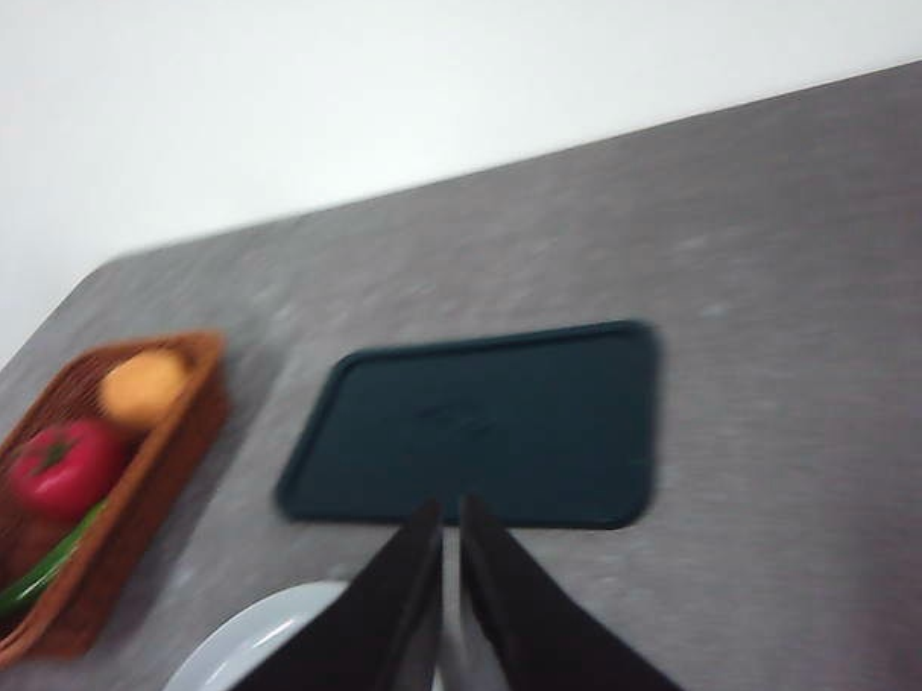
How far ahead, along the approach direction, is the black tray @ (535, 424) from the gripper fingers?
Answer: around 299 mm
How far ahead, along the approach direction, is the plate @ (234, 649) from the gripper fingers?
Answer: around 214 mm
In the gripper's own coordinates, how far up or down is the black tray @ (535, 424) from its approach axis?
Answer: 134 mm down
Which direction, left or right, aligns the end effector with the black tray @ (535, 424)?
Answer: right
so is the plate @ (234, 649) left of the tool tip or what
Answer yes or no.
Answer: yes
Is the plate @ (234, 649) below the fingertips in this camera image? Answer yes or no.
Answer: yes
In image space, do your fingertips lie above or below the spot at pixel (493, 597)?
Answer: above
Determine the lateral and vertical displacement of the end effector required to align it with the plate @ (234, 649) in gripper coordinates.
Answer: 127 mm left and 239 mm down
